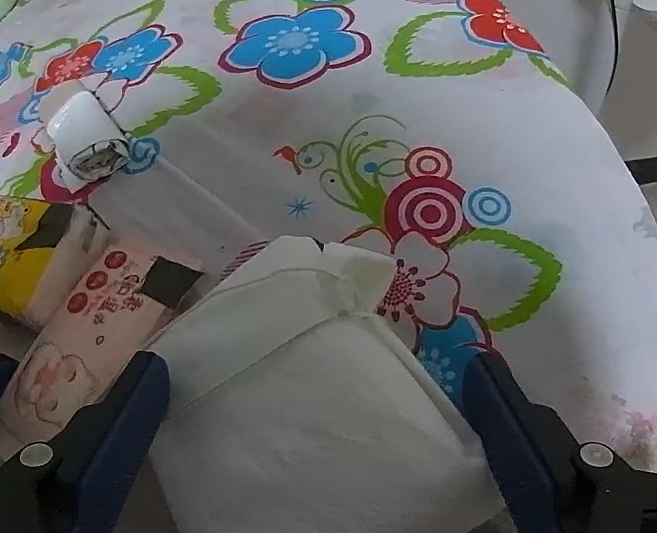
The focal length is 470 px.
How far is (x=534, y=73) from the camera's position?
0.624 feet

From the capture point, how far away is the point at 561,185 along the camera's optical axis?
15.3 cm

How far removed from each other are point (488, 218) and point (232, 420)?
0.335 feet

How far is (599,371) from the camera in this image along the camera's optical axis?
4.58 inches

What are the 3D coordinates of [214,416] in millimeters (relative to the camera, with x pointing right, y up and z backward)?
(-27, -37, -108)

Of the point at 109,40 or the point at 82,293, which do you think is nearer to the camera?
the point at 82,293

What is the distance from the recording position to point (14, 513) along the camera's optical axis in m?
0.057

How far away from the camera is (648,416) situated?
106mm

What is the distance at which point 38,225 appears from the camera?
14.7cm

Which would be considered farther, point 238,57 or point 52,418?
point 238,57

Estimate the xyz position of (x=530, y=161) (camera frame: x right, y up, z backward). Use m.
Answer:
(0.075, 0.038, -0.162)

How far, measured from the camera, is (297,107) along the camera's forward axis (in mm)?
197

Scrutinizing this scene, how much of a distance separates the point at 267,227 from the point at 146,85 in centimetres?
13.5

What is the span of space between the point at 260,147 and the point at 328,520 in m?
0.142

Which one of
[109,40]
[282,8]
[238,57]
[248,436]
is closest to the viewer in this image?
[248,436]

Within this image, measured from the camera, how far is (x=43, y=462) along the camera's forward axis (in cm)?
7.0

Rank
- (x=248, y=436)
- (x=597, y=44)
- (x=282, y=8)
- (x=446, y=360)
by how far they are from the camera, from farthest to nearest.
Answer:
(x=597, y=44) → (x=282, y=8) → (x=446, y=360) → (x=248, y=436)

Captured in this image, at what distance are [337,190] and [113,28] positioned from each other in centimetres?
25.5

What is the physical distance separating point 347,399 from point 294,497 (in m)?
0.026

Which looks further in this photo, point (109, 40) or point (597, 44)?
point (597, 44)

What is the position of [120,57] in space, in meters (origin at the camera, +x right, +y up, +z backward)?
(-0.134, 0.133, -0.261)

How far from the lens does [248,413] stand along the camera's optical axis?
0.349 ft

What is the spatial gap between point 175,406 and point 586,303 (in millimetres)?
120
